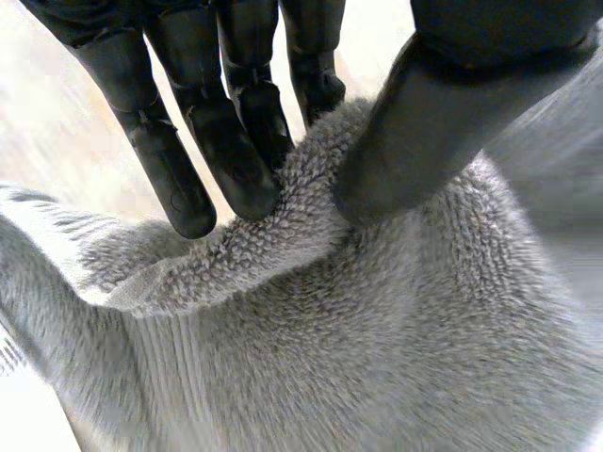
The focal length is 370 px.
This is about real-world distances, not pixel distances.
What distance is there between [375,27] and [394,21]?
0.114 feet

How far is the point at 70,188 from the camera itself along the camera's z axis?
567mm

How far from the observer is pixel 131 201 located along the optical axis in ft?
1.877

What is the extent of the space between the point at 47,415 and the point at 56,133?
16.25 inches

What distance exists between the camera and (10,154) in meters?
0.563

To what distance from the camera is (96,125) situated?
57.5 centimetres

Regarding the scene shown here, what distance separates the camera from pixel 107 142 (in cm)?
57.5

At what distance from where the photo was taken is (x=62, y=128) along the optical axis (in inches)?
22.47

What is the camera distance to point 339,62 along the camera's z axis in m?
0.617

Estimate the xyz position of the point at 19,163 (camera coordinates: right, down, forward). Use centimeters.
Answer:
(-43.5, -10.1, 56.3)

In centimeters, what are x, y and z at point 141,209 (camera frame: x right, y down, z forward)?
(-24.9, -3.1, 57.2)

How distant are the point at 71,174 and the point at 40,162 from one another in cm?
5.1

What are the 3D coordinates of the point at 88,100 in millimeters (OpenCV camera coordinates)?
(-336, -203, 576)

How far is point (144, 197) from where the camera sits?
1.883ft

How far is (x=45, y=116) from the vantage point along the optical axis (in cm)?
57.0
